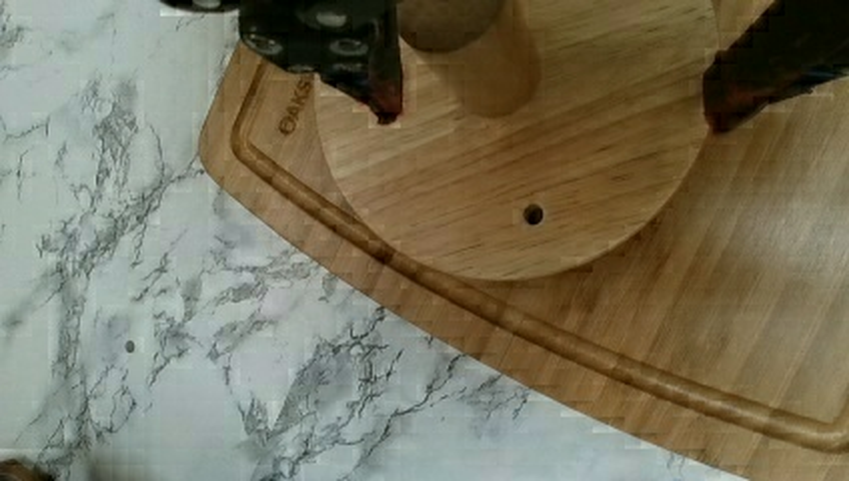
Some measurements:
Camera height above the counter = 25cm.
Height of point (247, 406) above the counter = 0cm.
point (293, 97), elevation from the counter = 2cm.
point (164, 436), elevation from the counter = 0cm.
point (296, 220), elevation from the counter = 2cm.
